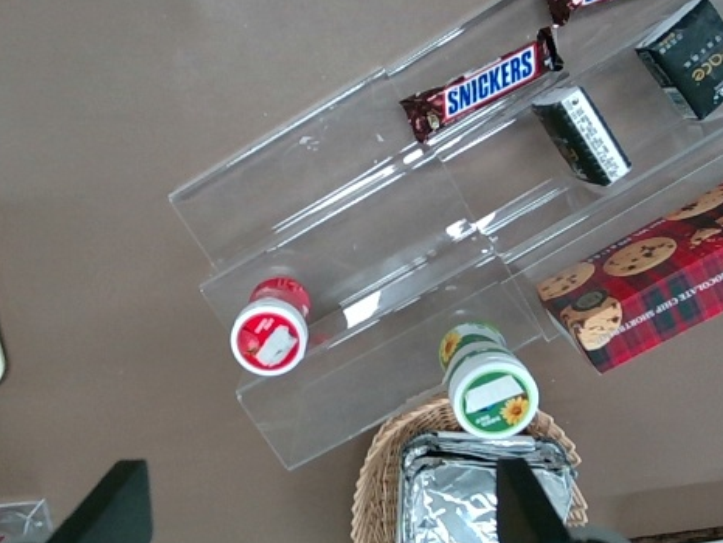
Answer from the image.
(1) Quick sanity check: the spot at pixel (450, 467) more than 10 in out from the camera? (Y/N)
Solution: Y
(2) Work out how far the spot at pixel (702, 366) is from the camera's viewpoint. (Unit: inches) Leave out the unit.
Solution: 24.4
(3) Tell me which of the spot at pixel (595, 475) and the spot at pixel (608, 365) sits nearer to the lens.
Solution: spot at pixel (608, 365)
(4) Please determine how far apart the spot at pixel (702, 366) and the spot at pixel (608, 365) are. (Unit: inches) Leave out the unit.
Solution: 11.4
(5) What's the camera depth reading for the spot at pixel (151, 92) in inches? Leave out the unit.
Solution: 21.6
